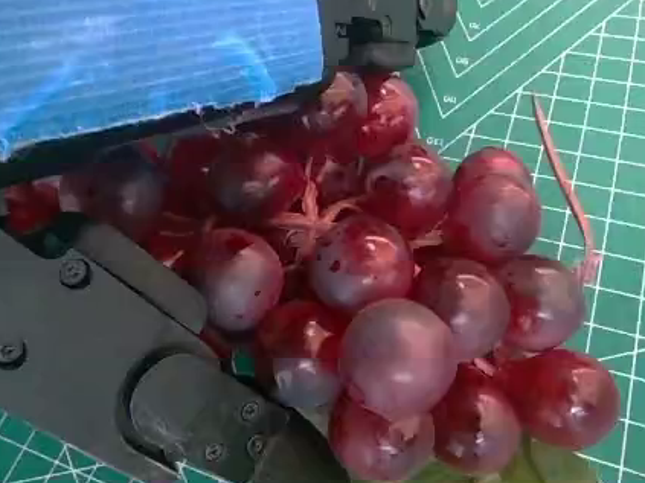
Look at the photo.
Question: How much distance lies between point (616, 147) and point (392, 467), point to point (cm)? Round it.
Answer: 11 cm

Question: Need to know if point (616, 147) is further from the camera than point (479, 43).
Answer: no

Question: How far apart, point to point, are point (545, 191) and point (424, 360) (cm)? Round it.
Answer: 8 cm

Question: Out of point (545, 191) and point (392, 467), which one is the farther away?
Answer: point (545, 191)

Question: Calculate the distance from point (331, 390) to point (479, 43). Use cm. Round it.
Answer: 13 cm

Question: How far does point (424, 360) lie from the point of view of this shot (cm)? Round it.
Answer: 9 cm

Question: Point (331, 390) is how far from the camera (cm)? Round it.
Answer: 10 cm

